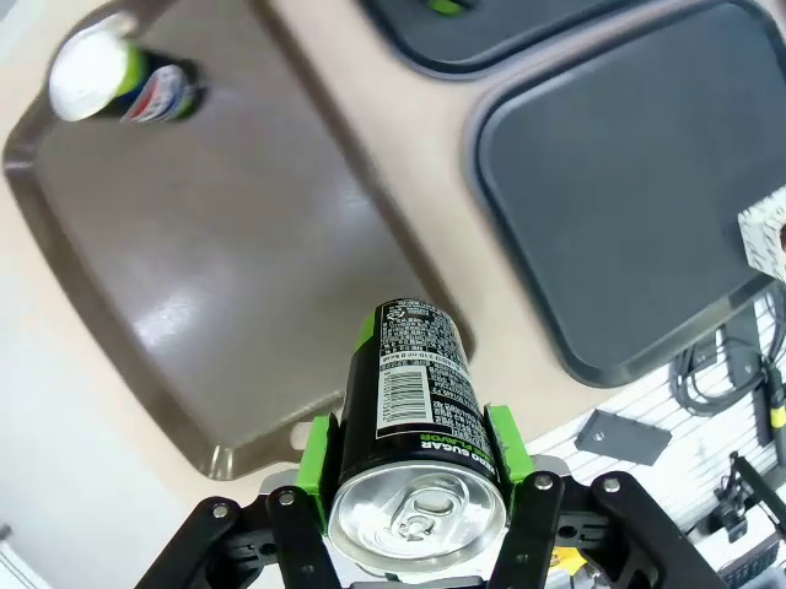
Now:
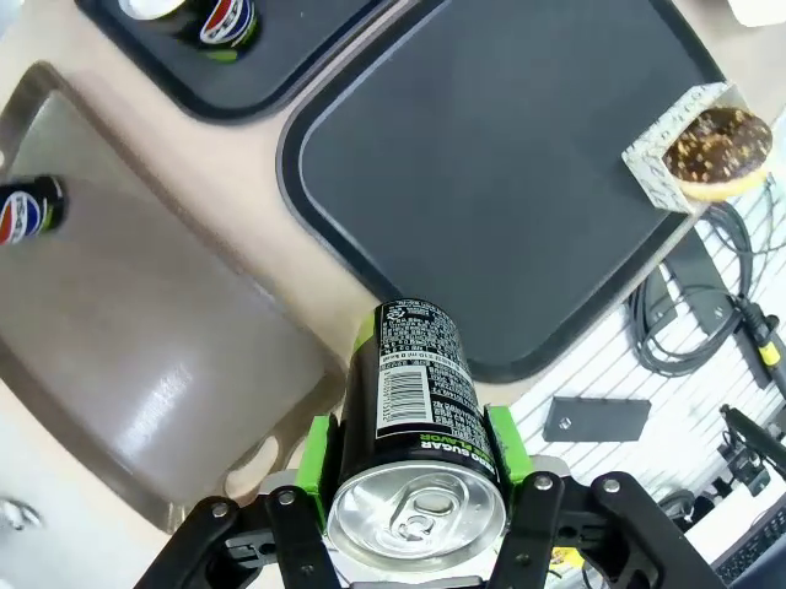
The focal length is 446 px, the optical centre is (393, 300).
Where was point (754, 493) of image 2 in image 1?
[732, 540]
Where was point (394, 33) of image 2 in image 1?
[598, 48]
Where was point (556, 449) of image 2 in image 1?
[581, 458]
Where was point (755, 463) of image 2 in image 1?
[739, 512]
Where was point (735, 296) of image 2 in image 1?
[765, 357]
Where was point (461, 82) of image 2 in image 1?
[640, 112]
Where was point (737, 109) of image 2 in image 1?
out of view
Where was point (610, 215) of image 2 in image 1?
[717, 263]
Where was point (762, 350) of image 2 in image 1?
[773, 411]
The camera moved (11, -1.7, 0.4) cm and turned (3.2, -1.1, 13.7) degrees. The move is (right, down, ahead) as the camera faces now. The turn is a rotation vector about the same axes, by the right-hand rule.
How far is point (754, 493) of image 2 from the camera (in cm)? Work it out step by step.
Match in image 1: (732, 540)
Lens distortion: too large to triangulate
Depth ≈ 53.2 cm
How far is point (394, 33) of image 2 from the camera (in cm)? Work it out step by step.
Match in image 1: (598, 48)
Lens distortion: too large to triangulate
Depth ≈ 27.4 cm
